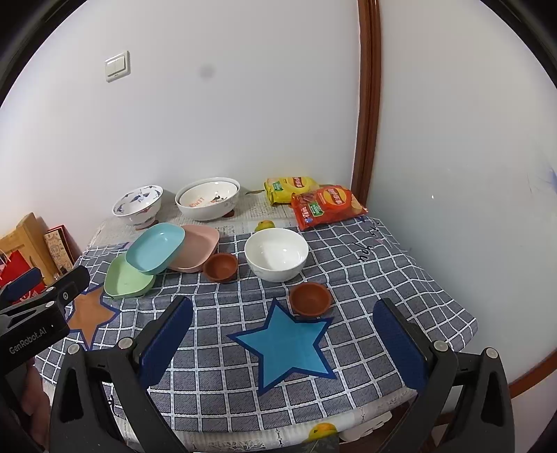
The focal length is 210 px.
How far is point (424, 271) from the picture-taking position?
45.6 centimetres

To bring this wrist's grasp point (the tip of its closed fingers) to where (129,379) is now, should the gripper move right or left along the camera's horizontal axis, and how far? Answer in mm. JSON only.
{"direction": "left", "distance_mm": 52}

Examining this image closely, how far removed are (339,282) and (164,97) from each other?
704 millimetres

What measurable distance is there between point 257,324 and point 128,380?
0.312 m

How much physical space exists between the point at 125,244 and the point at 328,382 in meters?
0.590

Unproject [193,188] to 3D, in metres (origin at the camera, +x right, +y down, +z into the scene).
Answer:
(-0.288, -0.157, 0.636)

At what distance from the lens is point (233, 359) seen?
0.288 metres

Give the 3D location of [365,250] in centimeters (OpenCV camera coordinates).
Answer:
(18.6, 2.8, 46.3)

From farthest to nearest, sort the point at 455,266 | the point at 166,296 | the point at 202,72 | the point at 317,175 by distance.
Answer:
1. the point at 317,175
2. the point at 202,72
3. the point at 455,266
4. the point at 166,296

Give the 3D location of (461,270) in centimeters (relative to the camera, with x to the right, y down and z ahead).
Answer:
(43.9, 8.1, 38.9)

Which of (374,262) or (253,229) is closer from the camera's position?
(374,262)

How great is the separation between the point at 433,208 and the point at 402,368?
543 millimetres

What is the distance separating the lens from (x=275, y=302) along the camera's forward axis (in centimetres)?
37.6

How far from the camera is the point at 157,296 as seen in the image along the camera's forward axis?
1.177ft

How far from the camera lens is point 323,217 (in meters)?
0.535

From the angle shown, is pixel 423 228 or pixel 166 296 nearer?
pixel 166 296

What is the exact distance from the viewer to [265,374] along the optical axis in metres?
0.272

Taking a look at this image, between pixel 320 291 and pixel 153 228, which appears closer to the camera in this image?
pixel 320 291

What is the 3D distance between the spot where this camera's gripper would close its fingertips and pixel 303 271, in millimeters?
311

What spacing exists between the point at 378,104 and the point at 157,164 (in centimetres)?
76.5

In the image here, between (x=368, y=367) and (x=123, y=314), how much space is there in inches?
17.92

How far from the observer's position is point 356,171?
0.757 meters

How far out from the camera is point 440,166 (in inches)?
16.10

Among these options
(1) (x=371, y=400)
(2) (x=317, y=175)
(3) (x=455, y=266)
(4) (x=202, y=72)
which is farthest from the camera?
(2) (x=317, y=175)

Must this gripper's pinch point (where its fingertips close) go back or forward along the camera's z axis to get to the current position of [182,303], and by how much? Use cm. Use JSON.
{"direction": "back", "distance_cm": 3.4}

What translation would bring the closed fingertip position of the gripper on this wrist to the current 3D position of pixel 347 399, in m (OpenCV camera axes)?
(0.092, 0.195, 0.104)

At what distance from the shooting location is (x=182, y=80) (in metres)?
0.461
